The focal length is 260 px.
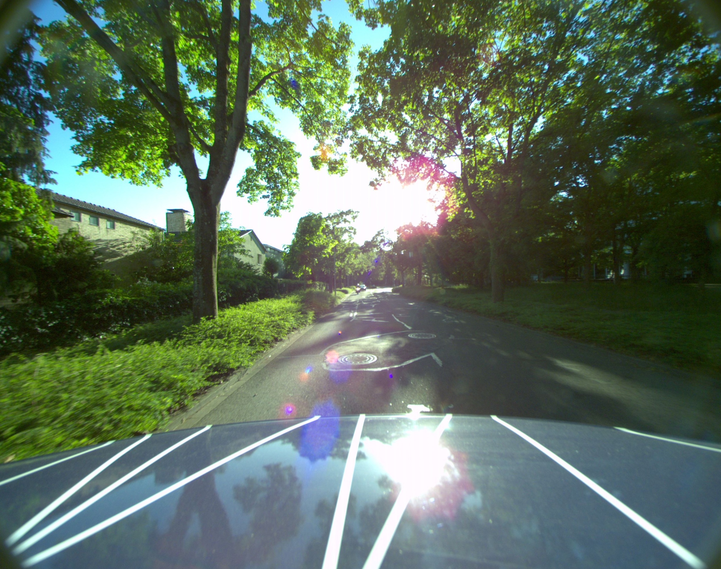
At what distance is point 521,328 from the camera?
8.17 meters

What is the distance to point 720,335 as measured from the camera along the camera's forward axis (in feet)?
15.6

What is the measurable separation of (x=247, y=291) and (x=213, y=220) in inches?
416

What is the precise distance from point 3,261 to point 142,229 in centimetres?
1450

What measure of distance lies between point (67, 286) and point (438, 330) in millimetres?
11732

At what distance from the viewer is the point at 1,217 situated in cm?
571

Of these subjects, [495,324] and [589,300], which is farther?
[589,300]

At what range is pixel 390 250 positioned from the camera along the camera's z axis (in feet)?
146

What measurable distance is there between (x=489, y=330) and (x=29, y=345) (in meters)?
13.0

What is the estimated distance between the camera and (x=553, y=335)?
6.82 meters

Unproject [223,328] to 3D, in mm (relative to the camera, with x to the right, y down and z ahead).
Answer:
(-3167, 1014, 5951)

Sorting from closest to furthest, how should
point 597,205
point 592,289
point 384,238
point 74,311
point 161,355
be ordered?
point 161,355, point 74,311, point 597,205, point 592,289, point 384,238

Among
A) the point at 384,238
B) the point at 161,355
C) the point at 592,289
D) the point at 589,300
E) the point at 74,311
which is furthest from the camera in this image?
the point at 384,238

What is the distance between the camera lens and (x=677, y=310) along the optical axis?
9400 millimetres

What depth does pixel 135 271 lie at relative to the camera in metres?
17.3

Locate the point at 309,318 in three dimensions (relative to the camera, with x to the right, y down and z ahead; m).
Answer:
(-2.04, 1.39, 10.38)

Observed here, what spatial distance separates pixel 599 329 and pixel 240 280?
16999 millimetres

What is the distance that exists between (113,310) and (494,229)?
47.7 ft

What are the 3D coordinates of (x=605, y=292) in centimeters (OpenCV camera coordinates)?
(1612, 55, 1667)

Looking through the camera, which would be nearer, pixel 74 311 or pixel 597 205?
pixel 74 311

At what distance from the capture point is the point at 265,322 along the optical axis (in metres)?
7.34

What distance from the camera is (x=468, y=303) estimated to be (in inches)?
610
